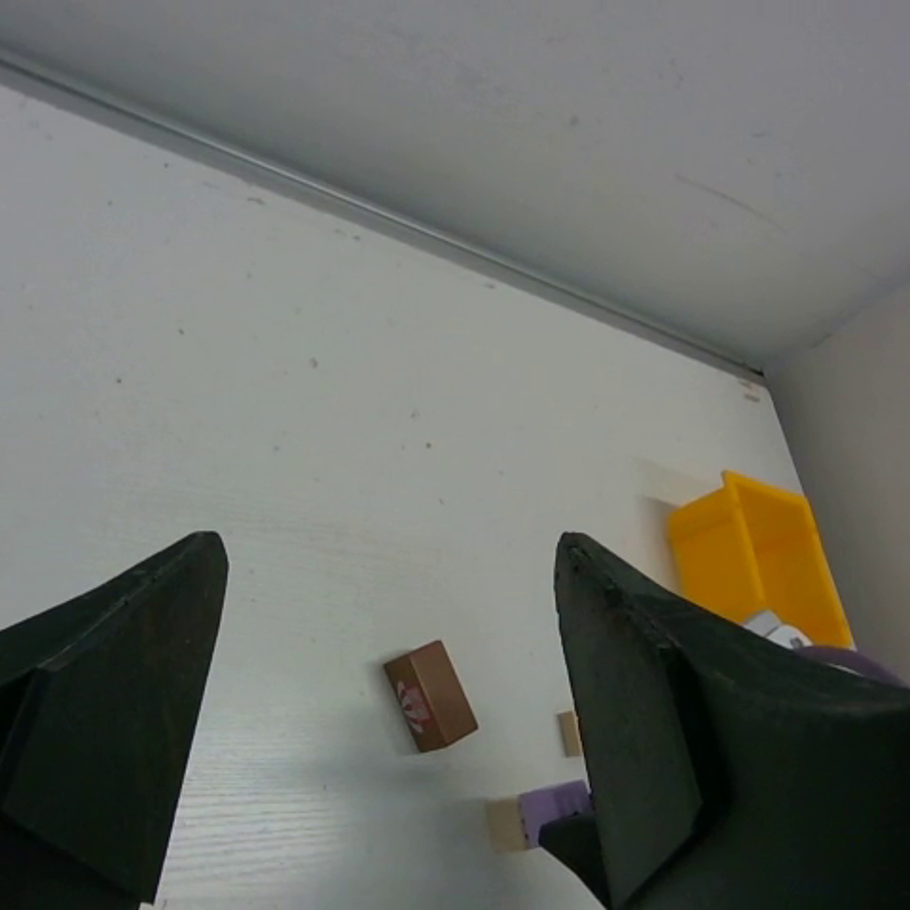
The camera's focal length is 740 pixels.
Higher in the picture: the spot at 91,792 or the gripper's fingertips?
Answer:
the gripper's fingertips
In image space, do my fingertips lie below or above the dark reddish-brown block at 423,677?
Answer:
above
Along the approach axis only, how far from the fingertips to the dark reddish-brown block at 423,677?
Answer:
3.7 inches
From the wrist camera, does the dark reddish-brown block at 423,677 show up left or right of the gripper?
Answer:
right
